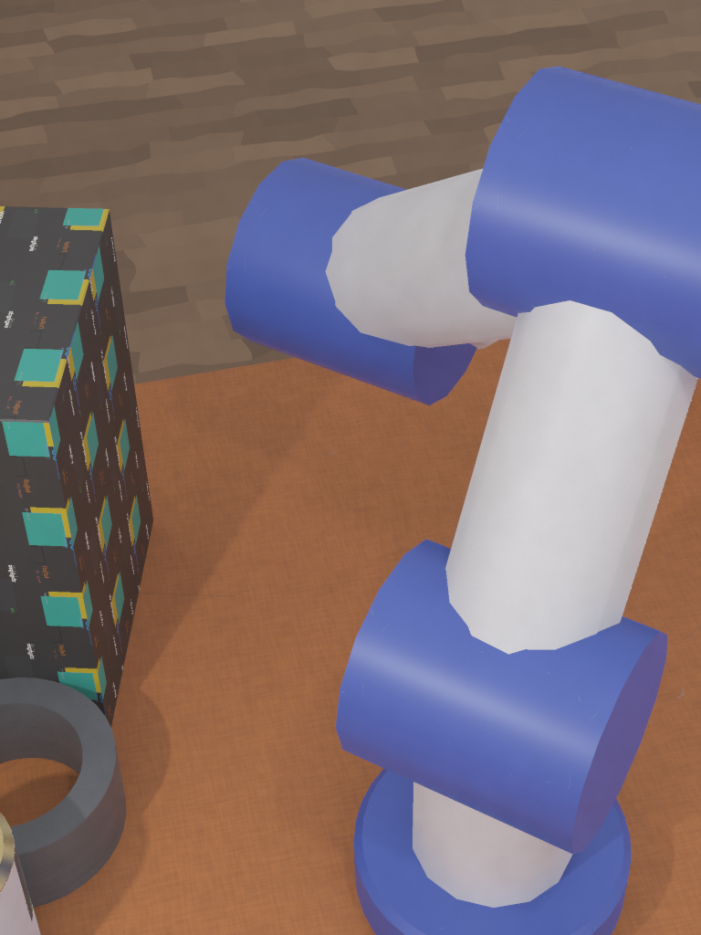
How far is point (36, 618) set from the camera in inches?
33.00

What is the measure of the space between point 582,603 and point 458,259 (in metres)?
0.163

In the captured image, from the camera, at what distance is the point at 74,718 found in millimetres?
853

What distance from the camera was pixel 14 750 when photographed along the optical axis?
2.912ft

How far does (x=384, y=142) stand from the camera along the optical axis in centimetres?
272.4

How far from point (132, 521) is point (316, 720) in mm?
156

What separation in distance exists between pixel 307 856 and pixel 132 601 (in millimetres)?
194

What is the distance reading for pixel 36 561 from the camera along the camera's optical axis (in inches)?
31.79

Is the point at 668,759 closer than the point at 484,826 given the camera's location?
No

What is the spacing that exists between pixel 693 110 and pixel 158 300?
184.2 cm

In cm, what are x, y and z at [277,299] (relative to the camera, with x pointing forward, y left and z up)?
(86.0, 3.8, 8.7)

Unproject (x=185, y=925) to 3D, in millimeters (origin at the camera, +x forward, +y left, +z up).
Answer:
(822, 81, -226)

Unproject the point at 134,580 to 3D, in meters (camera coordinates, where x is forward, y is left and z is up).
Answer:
(0.963, 0.125, -0.065)

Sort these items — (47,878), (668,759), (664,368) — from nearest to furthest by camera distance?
(664,368), (47,878), (668,759)

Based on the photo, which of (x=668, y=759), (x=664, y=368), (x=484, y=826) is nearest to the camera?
(x=664, y=368)

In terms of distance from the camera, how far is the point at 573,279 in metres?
0.648

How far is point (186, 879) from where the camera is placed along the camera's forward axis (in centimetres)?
84.0

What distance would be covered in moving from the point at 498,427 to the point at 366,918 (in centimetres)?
27.7

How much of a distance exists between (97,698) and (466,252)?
13.80 inches

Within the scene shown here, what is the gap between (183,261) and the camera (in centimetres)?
250.5

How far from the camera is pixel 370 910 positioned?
806 millimetres

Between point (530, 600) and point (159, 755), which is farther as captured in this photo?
point (159, 755)
